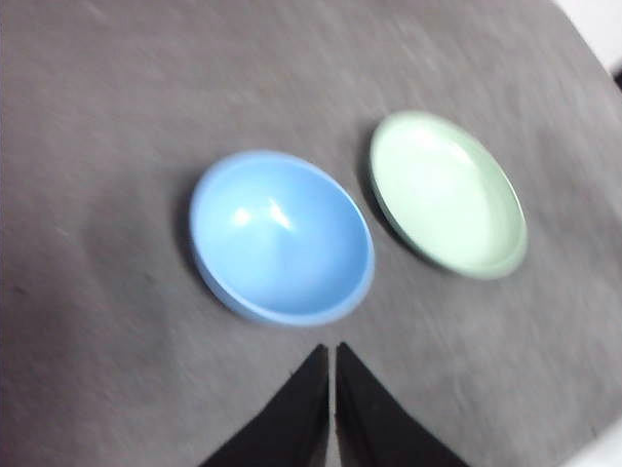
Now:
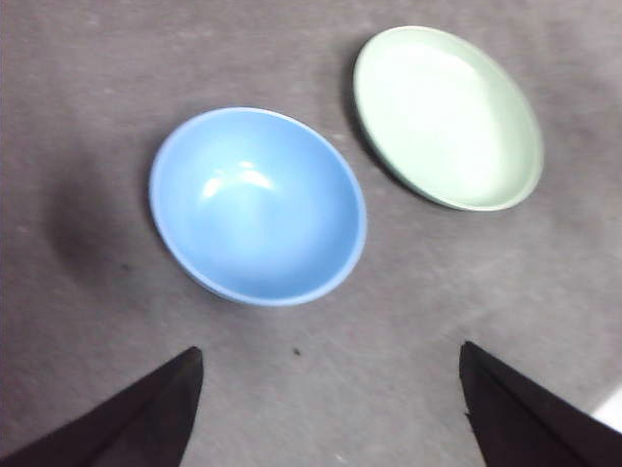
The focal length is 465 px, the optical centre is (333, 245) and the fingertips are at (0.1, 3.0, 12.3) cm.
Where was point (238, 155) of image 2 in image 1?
[267, 196]
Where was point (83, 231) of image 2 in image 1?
[116, 242]
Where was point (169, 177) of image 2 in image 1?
[208, 203]
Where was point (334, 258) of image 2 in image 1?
[341, 290]
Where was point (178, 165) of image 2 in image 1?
[216, 195]
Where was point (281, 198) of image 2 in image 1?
[298, 238]
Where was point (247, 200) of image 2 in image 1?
[269, 235]
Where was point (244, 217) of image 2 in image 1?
[265, 248]
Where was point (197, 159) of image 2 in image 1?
[232, 194]
